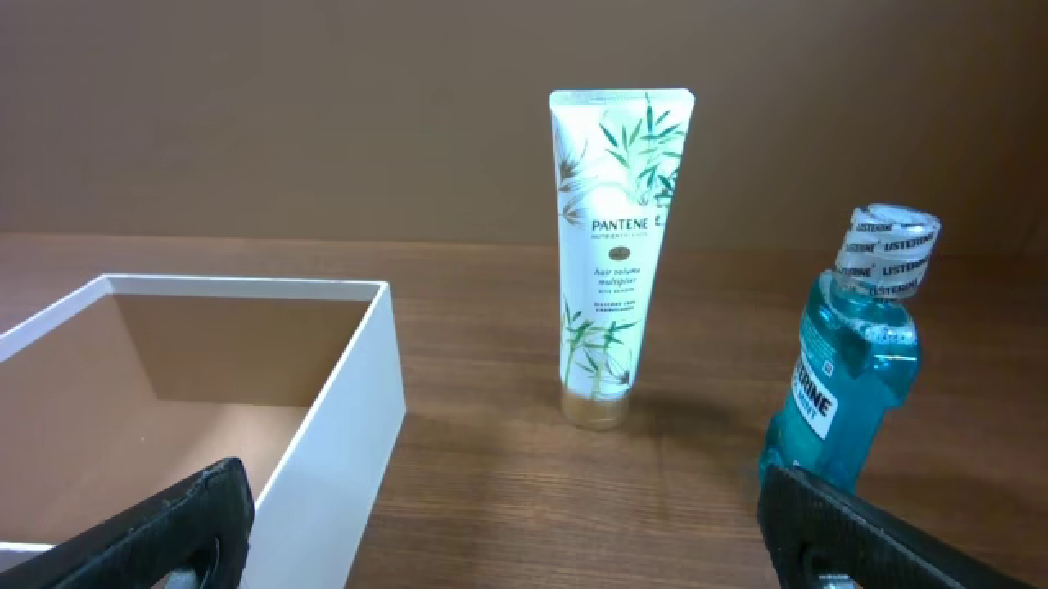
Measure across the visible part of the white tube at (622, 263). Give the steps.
Actual size ≈ 20.5 cm
Edges: (622, 90), (622, 418)
Apparent size = 418 − 90 = 328 px
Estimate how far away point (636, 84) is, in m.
0.53
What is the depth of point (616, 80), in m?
0.53
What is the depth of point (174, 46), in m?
0.55
